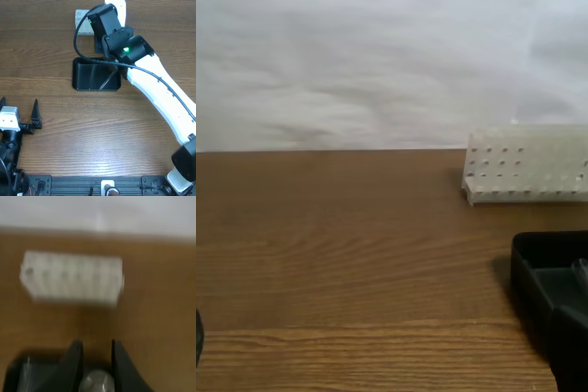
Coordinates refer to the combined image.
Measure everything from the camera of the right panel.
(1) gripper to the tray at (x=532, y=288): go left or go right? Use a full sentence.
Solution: Measured against the claw, the tray at (x=532, y=288) lies right.
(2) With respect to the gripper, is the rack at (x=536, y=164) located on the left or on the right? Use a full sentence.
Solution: Measured against the claw, the rack at (x=536, y=164) lies right.
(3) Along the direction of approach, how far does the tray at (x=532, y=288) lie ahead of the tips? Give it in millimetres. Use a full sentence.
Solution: The tray at (x=532, y=288) lies ahead of the gripper tips, along the gripper axis, by 173mm.
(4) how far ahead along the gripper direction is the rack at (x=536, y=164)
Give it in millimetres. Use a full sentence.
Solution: The remaining forward travel before the fingers are even with the rack at (x=536, y=164) is 364mm.
